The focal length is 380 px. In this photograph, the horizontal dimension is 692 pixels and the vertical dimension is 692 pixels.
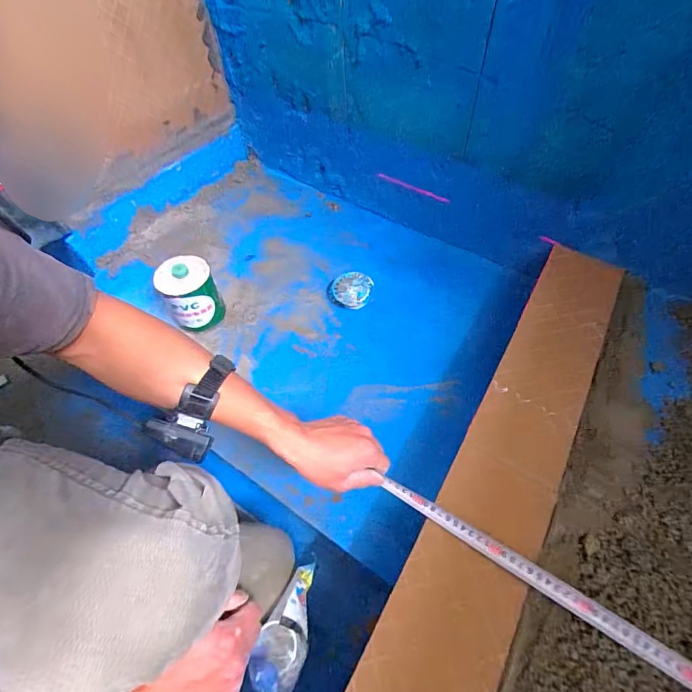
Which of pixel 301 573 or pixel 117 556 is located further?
pixel 301 573

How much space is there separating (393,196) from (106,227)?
2.139 feet

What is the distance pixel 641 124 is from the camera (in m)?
0.511

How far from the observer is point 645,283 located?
0.668 m

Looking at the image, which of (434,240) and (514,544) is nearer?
(514,544)

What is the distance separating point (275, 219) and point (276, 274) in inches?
8.15

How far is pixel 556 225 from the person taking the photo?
0.700 m

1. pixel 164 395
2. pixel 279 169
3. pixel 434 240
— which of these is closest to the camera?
pixel 164 395

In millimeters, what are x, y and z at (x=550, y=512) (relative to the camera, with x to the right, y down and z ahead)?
(259, 209, 480)

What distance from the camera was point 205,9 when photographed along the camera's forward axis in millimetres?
820

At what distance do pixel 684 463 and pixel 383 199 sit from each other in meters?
0.759

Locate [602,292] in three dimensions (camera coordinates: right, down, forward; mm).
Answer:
(449, -96, 641)

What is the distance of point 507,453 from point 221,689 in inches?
16.33

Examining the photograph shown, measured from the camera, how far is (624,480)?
497mm

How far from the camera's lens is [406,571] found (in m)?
0.451

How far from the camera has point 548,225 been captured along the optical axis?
708mm

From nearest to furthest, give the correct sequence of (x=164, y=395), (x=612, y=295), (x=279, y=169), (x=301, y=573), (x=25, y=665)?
(x=25, y=665)
(x=164, y=395)
(x=301, y=573)
(x=612, y=295)
(x=279, y=169)

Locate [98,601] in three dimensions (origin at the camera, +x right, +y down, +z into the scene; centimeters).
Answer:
(-13.3, 13.7, 21.5)

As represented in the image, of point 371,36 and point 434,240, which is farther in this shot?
point 434,240

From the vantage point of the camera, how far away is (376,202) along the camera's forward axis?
92.8cm

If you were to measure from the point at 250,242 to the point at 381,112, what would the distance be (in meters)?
0.421

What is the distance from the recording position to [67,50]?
0.689 meters

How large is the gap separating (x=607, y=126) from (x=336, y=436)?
0.586 m
